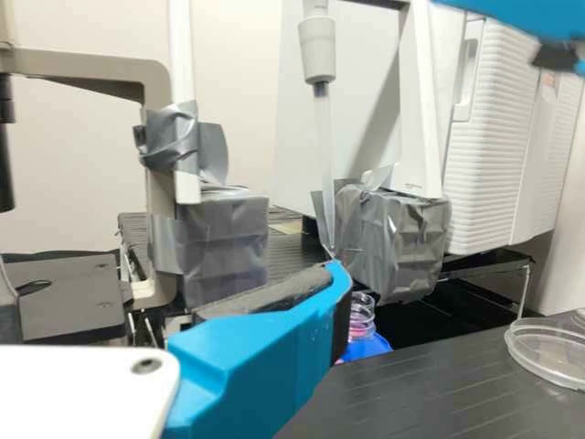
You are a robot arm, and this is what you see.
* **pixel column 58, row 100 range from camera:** 36.9 inches
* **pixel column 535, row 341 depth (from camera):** 14.6 inches
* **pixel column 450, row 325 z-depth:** 29.8 inches
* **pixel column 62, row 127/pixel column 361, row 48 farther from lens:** Pixel column 62, row 127
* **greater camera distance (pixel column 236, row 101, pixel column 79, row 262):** Pixel column 236, row 101
